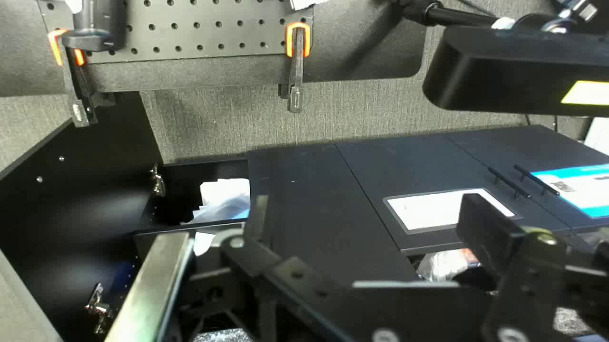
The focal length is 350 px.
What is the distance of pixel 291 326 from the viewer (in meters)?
0.101

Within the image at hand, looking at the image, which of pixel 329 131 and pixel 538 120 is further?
pixel 538 120

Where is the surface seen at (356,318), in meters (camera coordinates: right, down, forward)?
(0.011, 0.031, 0.073)

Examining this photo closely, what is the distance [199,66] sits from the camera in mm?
434

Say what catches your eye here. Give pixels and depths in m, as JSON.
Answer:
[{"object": "cabinet door", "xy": [81, 190], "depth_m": 0.657}]

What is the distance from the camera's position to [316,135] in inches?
52.51

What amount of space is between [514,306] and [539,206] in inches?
38.10

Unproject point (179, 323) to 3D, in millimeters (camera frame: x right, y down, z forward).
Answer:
(-32, 39, 89)

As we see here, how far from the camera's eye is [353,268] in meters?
0.711

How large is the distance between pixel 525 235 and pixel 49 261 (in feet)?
2.047

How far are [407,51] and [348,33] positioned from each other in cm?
8.6

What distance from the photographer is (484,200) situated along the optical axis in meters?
0.148

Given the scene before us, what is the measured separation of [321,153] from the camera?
3.943 ft

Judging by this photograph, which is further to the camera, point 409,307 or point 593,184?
point 593,184

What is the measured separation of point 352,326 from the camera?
7.1 centimetres

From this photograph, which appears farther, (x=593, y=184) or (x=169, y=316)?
(x=593, y=184)

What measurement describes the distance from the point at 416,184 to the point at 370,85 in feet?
1.492

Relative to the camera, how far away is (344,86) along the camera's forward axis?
4.126ft
